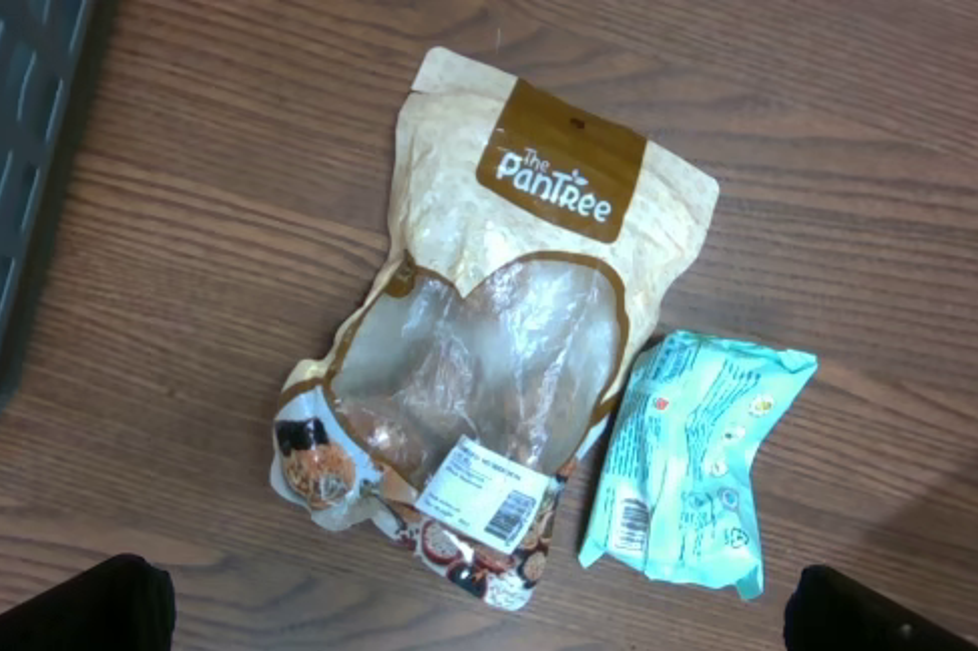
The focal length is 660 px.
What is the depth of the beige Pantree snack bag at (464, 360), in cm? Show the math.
Actual span ≈ 21.4 cm
Edges: (383, 534), (582, 110)
Apparent span = √((582 - 383)² + (534 - 110)²) = 468 px
Depth = focal length × actual span / apparent span = 660 × 21.4 / 468 = 30.2 cm
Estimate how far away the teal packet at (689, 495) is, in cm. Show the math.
Actual span ≈ 11.1 cm
Edges: (669, 580), (727, 340)
Apparent span = √((727 - 669)² + (580 - 340)²) = 247 px
Depth = focal length × actual span / apparent span = 660 × 11.1 / 247 = 29.7 cm
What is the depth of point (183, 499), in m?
0.30
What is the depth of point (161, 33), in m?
0.30
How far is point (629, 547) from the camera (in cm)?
29.4
